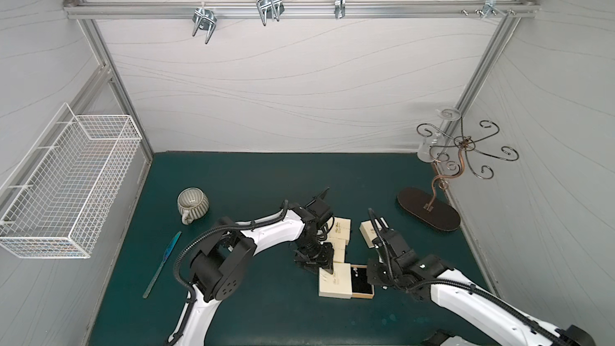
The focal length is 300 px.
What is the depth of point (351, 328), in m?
0.827
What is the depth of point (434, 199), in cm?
101.8
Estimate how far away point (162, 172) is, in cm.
120.7
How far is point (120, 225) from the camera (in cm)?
102.8
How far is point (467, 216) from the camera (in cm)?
111.1
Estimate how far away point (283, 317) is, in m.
0.841
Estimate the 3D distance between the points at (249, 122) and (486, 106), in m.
0.818
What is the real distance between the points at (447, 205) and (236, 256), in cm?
87.2
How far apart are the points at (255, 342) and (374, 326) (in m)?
0.326
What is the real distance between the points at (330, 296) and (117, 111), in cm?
93.3
